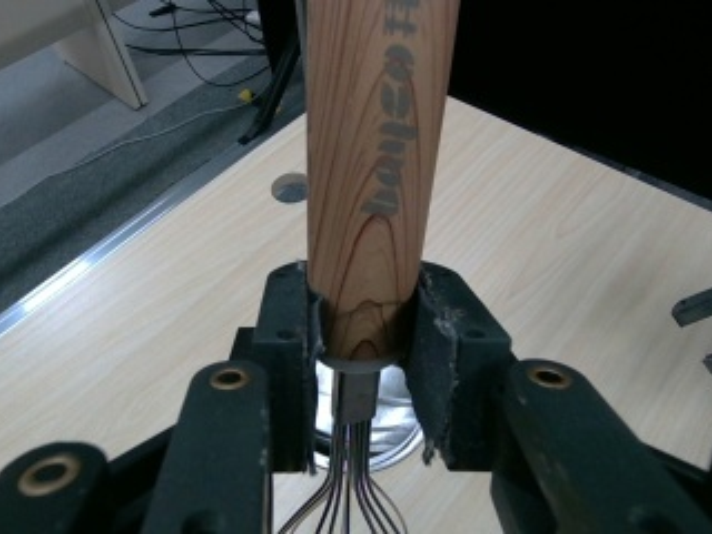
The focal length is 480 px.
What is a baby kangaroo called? A joey
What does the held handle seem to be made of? Wood
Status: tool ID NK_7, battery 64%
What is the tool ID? NK_7
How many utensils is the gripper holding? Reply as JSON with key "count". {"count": 1}
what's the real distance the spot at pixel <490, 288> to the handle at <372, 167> 414 millimeters
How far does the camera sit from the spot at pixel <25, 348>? 437 millimeters
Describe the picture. A black gripper holds a wooden-handled whisk with metal wires above a shiny silver round object on a light wood-grain table.
